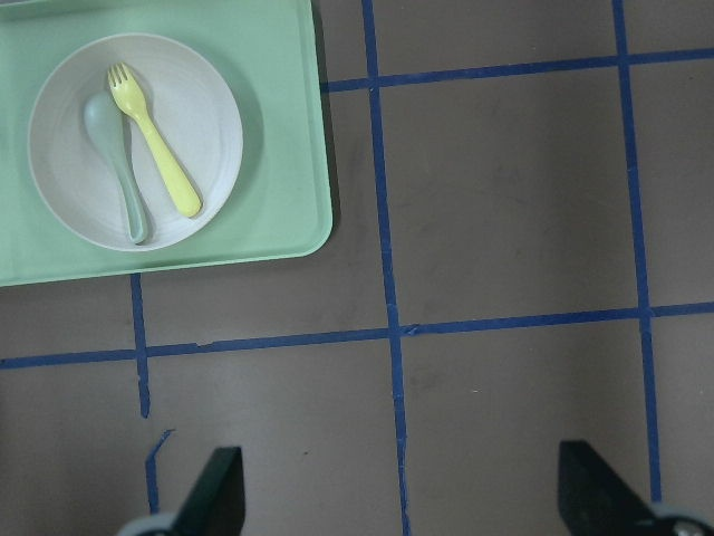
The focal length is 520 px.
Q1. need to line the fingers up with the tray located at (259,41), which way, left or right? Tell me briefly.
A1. The tray located at (259,41) lies to the gripper's left.

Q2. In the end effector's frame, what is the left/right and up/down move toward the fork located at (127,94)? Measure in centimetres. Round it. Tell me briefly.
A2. You'd move 23 cm to the left and 19 cm up.

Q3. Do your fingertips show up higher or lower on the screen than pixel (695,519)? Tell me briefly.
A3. In the 2D image, the fingertips appear higher than pixel (695,519).

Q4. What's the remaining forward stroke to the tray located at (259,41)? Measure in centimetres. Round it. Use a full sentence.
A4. The along-axis distance from the fingertips to the tray located at (259,41) works out to 35 cm.

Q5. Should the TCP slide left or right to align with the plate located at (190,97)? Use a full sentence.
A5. To grasp the plate located at (190,97), the jaws have to slide left.

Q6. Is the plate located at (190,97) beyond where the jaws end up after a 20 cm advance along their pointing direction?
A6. Yes.

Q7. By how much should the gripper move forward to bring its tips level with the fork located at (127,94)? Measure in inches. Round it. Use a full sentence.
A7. Counting only the direction the gripper points, the fork located at (127,94) is ahead of the jaw tips by 13 in.

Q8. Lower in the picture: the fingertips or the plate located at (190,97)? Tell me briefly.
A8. In the picture, the fingertips appear lower than the plate located at (190,97).

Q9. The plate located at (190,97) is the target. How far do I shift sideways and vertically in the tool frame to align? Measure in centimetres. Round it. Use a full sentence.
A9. It's 18 cm to the left and 19 cm up in the gripper's frame.

